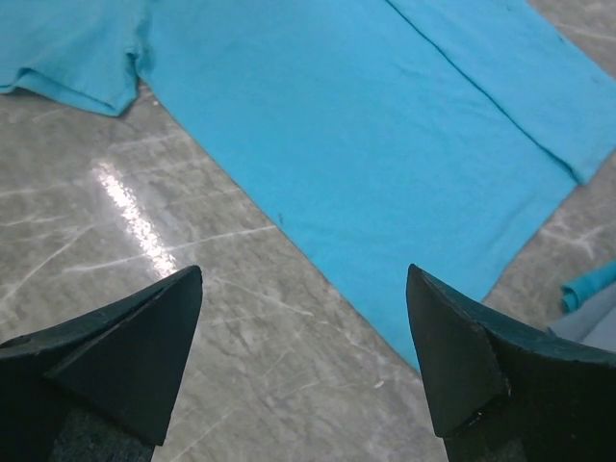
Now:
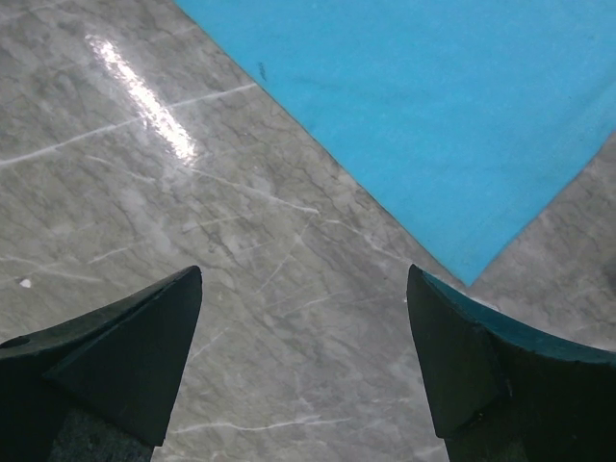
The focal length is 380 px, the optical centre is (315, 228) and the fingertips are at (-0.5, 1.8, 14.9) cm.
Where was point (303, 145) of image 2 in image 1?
[305, 268]
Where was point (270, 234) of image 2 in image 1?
[277, 330]
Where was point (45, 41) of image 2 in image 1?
[137, 192]
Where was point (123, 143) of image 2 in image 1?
[178, 260]
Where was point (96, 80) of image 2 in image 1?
[167, 217]
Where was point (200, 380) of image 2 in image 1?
[207, 457]
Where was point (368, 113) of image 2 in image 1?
[349, 248]
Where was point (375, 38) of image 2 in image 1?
[354, 203]
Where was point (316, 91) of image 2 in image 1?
[315, 233]
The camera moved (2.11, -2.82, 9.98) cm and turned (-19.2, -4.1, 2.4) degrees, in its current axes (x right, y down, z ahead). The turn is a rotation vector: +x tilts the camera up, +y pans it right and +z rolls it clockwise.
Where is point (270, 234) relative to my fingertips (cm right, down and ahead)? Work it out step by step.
Match in image 1: (277, 330)
Lens distortion: small
Without the rotation = (277, 330) rotated by (19.2, 4.1, -2.4) degrees = (307, 201)
Disparity in x = 307 - 270 = 37 px
Pixels from centre = 307 - 315 = -8 px
Depth = (focal length × move right - pixels from centre × move ahead) / disparity = (380 × 2.11 - (-8) × 9.98) / 37 = (801.8 - (-79.84)) / 37 = 881.64 / 37 = 23.8 cm
Right of the camera = (x - centre x) × depth / focal length = (270 - 315) × 23.8 / 380 = -2.8 cm
Down from the camera = (y - centre y) × depth / focal length = (234 - 228) × 23.8 / 380 = 0.4 cm
From the fingertips = (right, down, depth) - fingertips = (-2.8, 0.4, 23.8) - (-0.5, 1.8, 14.9) = (-2.3, -1.4, 8.9) cm
Is that point where the fingertips would close? no
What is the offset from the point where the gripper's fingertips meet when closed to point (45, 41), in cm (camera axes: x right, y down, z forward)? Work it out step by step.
Match in image 1: (137, 192)
Lens distortion: small
Without the rotation = (137, 192) rotated by (19.2, 4.1, -2.4) degrees = (151, 65)
Disparity in x = 151 - 45 = 106 px
Pixels from centre = 151 - 315 = -164 px
Depth = (focal length × move right - pixels from centre × move ahead) / disparity = (380 × 2.11 - (-164) × 9.98) / 106 = (801.8 - (-1636.72)) / 106 = 2438.52 / 106 = 23.0 cm
Right of the camera ≈ -16.6 cm
Down from the camera ≈ -11.5 cm
From the fingertips = (right, down, depth) - fingertips = (-16.6, -11.5, 23.0) - (-0.5, 1.8, 14.9) = (-16.1, -13.3, 8.1) cm
Is that point where the fingertips would close? no
